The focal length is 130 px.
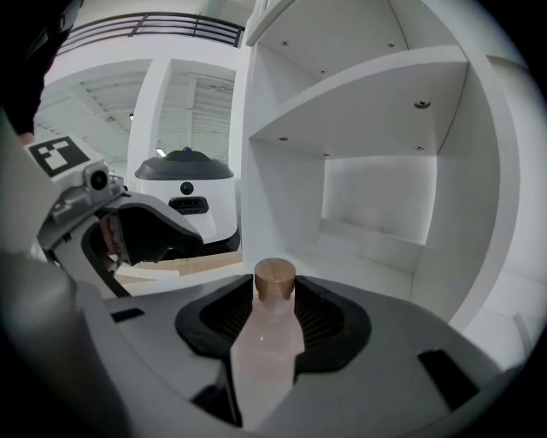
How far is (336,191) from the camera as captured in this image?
340 mm

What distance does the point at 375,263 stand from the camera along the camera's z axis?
0.238 meters

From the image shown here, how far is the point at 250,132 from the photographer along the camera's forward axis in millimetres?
190

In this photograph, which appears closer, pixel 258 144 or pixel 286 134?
pixel 286 134

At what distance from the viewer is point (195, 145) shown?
3.618m

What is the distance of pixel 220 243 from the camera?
23.31 inches

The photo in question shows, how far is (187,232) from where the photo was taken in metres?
0.113

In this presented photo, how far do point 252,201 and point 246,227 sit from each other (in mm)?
50

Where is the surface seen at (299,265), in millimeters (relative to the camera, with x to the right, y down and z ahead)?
(55, 103, 254)

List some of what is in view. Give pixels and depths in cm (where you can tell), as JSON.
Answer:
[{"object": "round wooden cap", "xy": [275, 280], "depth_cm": 8.6}, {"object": "small container", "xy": [269, 343]}]

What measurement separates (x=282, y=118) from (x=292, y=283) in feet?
0.563

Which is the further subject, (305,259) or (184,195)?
(184,195)

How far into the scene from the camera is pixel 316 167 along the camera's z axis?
0.306 metres

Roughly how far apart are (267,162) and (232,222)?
1.589ft

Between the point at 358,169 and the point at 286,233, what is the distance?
0.242 meters

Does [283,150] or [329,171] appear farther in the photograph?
[329,171]

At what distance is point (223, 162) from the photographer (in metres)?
0.608

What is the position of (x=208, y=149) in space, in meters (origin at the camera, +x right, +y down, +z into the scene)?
(-2.386, -2.490, 4.180)
